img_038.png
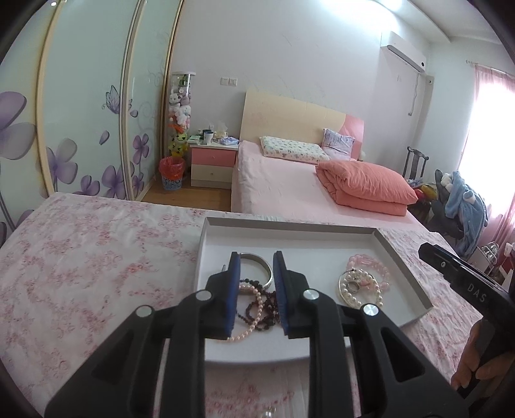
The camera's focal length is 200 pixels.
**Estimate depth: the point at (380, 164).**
About 2425 mm from the camera.

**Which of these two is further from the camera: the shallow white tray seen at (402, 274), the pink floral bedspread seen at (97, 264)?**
The shallow white tray is further away.

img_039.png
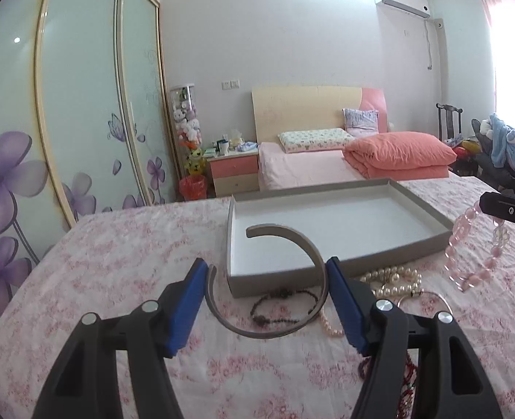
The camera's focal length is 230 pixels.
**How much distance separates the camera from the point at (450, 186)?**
Approximately 408 mm.

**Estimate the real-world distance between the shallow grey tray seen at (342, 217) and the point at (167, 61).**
Somewhere around 2358 mm.

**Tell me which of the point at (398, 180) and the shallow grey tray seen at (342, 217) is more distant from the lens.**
The point at (398, 180) lies farther out.

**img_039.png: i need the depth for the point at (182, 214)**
Roughly 432 mm from the viewpoint.

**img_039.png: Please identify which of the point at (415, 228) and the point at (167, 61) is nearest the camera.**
Should be the point at (415, 228).

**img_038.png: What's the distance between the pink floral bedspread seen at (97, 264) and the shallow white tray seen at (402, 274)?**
477 mm

